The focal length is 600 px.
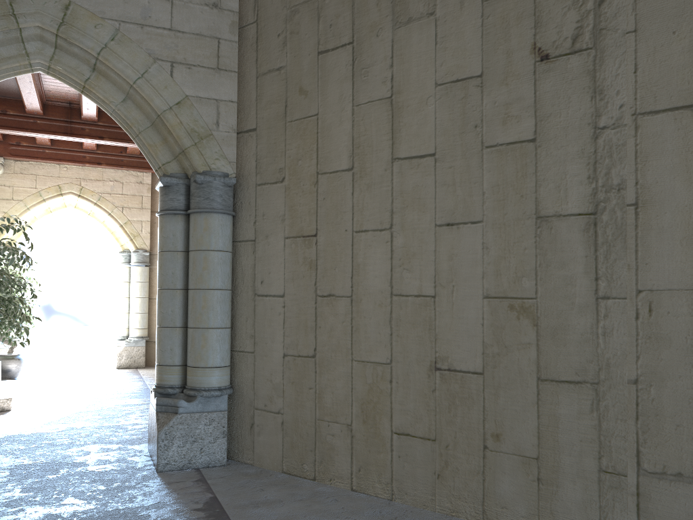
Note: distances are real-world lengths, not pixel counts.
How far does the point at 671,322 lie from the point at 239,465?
2.49 meters

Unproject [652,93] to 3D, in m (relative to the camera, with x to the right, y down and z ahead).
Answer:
(1.17, -0.74, 2.29)

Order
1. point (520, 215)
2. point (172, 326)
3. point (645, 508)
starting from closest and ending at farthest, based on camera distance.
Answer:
point (645, 508), point (520, 215), point (172, 326)

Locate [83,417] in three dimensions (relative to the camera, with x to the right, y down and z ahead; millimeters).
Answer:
(-2219, 1092, 5061)

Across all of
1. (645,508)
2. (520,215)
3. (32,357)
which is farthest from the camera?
(32,357)

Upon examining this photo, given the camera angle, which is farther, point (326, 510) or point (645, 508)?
point (326, 510)

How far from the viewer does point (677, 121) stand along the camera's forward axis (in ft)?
7.34

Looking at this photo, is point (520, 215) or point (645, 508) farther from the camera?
point (520, 215)

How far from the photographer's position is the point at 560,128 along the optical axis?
8.23ft

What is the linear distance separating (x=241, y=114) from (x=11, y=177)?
6.07m

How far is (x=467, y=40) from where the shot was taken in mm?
2789

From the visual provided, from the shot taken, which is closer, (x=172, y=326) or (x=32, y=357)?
(x=172, y=326)

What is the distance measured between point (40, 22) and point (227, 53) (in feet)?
3.37

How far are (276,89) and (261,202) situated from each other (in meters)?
0.67

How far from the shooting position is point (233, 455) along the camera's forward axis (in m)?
3.71

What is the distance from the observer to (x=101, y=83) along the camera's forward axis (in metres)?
3.53

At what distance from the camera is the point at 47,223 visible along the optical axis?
10162 mm

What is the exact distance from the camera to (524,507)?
101 inches

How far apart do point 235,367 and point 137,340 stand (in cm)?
571

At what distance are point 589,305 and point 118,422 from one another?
153 inches

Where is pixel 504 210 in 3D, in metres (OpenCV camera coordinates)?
(0.70, -0.34, 2.65)

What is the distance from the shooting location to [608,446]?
2.35 metres

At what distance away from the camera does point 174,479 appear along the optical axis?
10.9 ft
